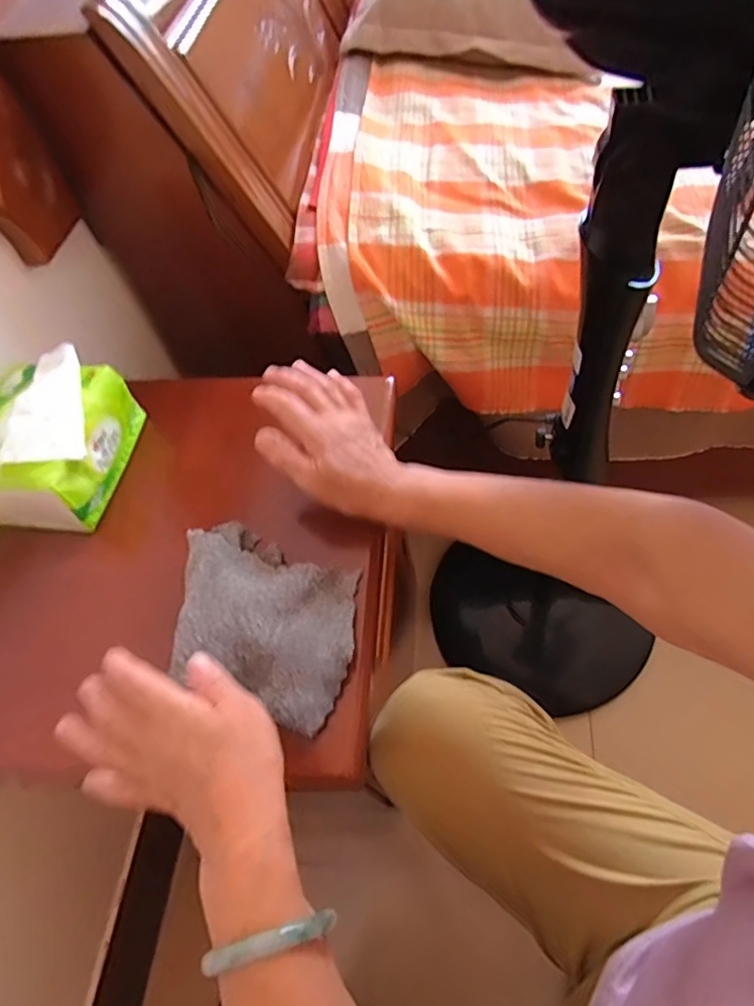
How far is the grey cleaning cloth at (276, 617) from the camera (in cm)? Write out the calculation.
Opposite edges: (183, 591), (353, 660)
Actual span: about 13.9 cm
Apparent span = sqrt((353 - 183)^2 + (660 - 591)^2) = 183 px
Focal length: about 580 px
Distance from the camera = focal length * actual span / apparent span = 580 * 13.9 / 183 = 44.1 cm
